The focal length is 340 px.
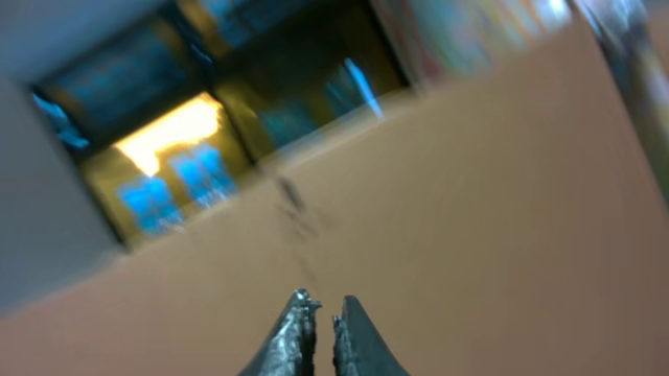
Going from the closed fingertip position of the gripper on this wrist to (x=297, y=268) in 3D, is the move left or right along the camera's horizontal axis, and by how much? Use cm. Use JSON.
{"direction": "left", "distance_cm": 6.9}

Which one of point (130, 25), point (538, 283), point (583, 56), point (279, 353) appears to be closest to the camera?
point (279, 353)

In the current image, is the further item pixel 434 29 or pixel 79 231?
pixel 79 231

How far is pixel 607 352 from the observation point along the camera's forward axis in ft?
1.986

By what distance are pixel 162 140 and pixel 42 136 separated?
39.51 inches

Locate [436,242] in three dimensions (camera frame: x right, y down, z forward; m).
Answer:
(0.197, 0.105, 0.636)

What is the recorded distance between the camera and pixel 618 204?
57.8 centimetres

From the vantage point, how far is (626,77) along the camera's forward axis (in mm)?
550

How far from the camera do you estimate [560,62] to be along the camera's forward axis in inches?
22.04

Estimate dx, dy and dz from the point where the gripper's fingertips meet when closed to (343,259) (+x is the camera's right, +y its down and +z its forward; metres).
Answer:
(0.023, 0.108, 0.573)

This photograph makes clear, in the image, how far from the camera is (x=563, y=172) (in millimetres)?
586

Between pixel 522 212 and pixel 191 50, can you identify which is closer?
pixel 522 212

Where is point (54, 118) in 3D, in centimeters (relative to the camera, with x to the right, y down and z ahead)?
(-242.2, -59.7, 294.0)

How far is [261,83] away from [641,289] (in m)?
2.689

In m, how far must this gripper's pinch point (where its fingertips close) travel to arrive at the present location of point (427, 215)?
0.570

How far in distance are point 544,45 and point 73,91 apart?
3.506 m

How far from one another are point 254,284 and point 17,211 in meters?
3.221

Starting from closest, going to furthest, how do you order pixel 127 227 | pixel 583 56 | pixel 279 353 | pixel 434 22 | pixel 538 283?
1. pixel 279 353
2. pixel 583 56
3. pixel 538 283
4. pixel 434 22
5. pixel 127 227

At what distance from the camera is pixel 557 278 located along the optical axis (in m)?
0.606

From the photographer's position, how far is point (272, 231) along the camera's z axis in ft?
2.257

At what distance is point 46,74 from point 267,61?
6.212 feet

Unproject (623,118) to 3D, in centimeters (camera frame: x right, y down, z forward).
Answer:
(48.6, -11.4, 55.9)

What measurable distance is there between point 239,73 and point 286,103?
467mm

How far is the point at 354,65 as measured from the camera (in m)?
2.711

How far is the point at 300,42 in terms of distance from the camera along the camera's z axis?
2.727 m

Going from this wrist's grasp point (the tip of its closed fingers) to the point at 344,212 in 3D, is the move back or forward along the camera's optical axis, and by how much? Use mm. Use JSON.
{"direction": "forward", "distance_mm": 568}

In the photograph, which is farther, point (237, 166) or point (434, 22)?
point (237, 166)
